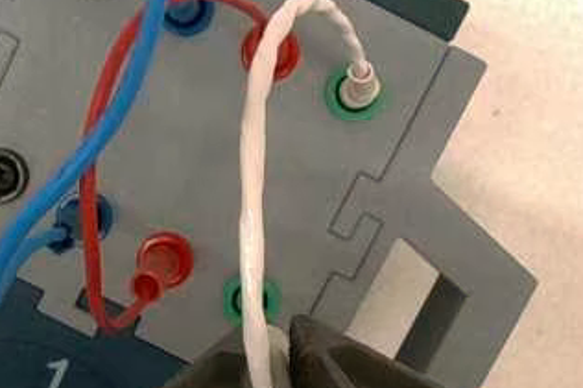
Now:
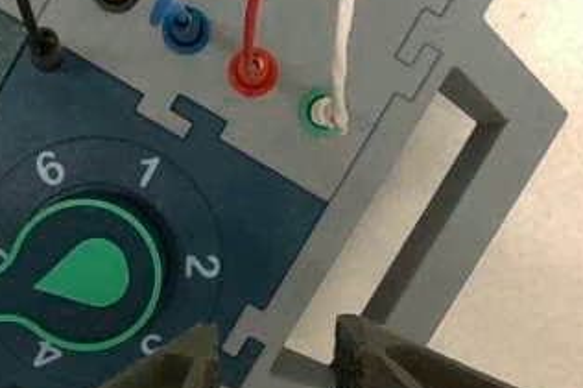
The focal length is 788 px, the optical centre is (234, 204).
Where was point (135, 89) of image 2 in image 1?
[33, 286]
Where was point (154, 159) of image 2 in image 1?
[62, 362]
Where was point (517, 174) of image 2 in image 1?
[481, 355]
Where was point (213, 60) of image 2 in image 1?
[119, 246]
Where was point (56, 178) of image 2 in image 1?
out of view
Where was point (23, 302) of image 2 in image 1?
out of view
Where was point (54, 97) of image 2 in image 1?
out of view
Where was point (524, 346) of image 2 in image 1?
out of view
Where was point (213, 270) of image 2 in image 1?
out of view
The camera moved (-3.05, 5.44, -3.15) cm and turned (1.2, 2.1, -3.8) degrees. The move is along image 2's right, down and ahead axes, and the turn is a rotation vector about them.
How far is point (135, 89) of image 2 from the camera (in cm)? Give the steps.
In image 1: (33, 286)
Lens distortion: small
With the camera's turn undone = (33, 286) rotated by (-1.2, -2.1, 3.8) degrees = (-4, 289)
Disparity in y = 289 - 89 = 200 px
Pixels from centre = 289 - 204 = 85 px
Depth = (focal length × move down - pixels from centre × move ahead) / disparity = (788 × 5.44 - 85 × (-3.15)) / 200 = (4286.72 - (-267.75)) / 200 = 4554.47 / 200 = 22.8 cm
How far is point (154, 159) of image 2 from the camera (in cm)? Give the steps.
In image 1: (62, 362)
Lens distortion: small
With the camera's turn undone = (62, 362) rotated by (-1.2, -2.1, 3.8) degrees = (20, 368)
Disparity in y = 368 - 159 = 209 px
Pixels from centre = 368 - 204 = 164 px
Depth = (focal length × move down - pixels from centre × move ahead) / disparity = (788 × 5.44 - 164 × (-3.15)) / 209 = (4286.72 - (-516.6)) / 209 = 4803.32 / 209 = 23.0 cm
